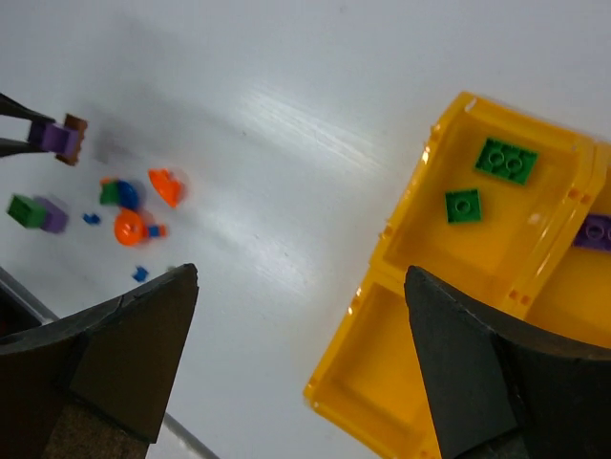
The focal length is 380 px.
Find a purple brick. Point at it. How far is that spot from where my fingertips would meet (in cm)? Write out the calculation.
Where the fingertips would meet: at (299, 274), depth ~ 14.9 cm
Purple brick: at (596, 232), depth ~ 32.7 cm
Forward = object depth - fingertip depth = 32.7 - 14.9 = 17.8 cm
Right of the fingertips ~ 25.5 cm
Down from the fingertips ~ -1.4 cm
Distance = sqrt(forward**2 + right**2 + down**2) = sqrt(17.8**2 + 25.5**2 + (-1.4)**2) = 31.1 cm
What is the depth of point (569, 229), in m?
0.281
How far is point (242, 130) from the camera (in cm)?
45.7
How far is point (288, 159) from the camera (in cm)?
43.8
